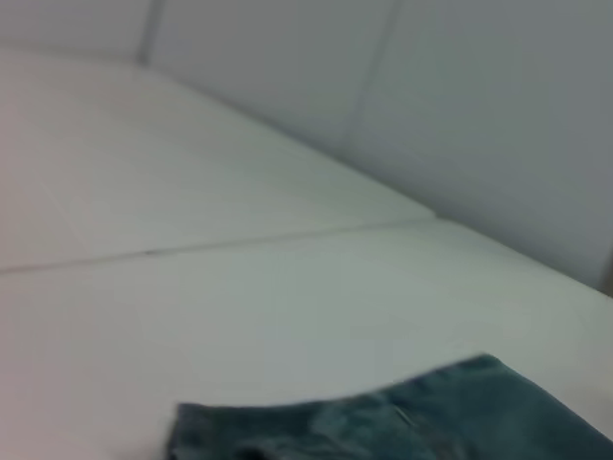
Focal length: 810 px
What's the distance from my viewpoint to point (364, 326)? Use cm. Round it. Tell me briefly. Its depth is about 61cm.
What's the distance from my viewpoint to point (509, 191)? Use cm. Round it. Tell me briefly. Its depth is about 97cm.
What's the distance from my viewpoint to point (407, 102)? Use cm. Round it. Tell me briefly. Its depth is about 103cm.
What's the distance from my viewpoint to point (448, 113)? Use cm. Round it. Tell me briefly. Its depth is about 100cm.
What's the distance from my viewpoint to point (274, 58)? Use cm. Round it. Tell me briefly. Its depth is about 115cm.
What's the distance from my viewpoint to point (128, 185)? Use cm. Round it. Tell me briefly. Its depth is about 74cm.
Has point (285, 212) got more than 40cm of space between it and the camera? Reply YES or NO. YES
